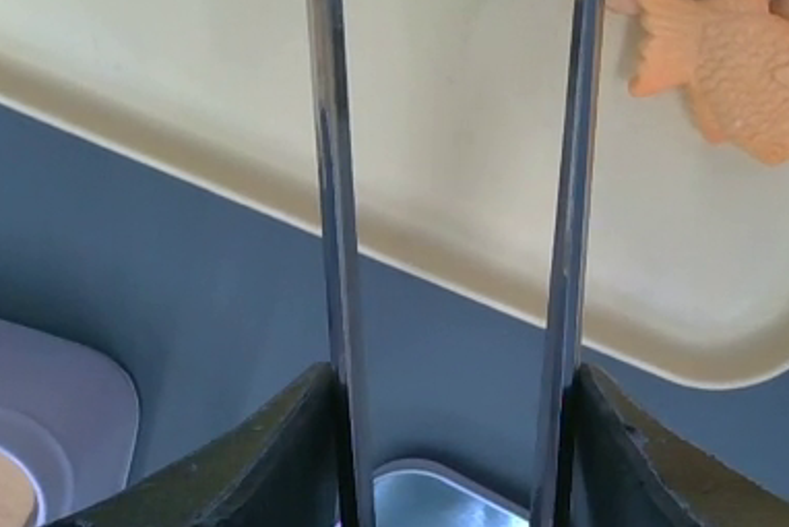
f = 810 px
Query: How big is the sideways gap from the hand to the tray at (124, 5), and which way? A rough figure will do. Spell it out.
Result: Left nine centimetres
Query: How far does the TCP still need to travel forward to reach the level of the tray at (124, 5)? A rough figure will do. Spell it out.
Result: Twelve centimetres
